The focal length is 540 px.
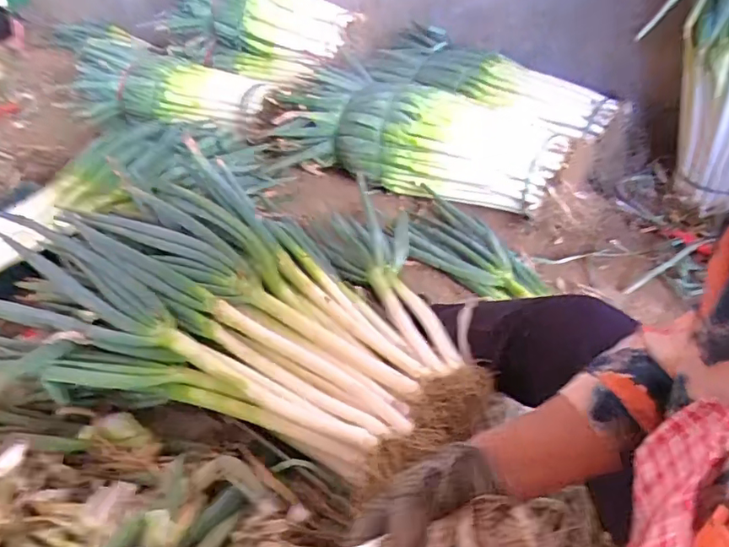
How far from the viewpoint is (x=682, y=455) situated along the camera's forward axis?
301mm

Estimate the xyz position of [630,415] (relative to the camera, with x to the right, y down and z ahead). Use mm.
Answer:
(196, 105, 383)

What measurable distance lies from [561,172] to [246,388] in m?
0.803

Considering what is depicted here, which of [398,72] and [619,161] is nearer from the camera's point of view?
[619,161]

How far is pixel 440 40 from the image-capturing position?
1.589 meters

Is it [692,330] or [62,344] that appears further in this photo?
[62,344]

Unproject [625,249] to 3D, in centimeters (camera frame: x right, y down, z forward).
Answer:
(57.9, -5.3, 115.6)

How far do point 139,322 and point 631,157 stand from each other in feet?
3.880

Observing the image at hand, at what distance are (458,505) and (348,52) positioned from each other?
1.623 m

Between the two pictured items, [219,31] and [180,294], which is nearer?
[180,294]

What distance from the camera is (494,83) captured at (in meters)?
1.456

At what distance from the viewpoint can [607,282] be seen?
3.568 feet

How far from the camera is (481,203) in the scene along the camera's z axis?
1.315 m

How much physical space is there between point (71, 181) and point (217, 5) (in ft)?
3.049

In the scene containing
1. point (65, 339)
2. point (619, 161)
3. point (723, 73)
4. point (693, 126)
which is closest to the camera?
point (65, 339)

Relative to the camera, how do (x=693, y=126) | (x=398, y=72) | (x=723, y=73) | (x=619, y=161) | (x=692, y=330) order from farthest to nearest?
(x=398, y=72), (x=619, y=161), (x=693, y=126), (x=723, y=73), (x=692, y=330)

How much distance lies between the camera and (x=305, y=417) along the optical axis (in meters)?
0.727

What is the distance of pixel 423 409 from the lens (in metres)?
0.700

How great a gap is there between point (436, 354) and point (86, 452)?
546 mm

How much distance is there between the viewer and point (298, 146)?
60.14 inches

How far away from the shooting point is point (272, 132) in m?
1.526

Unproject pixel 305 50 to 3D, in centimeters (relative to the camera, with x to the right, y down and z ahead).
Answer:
(-18.7, -72.9, 181.6)

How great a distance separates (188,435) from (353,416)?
0.366m
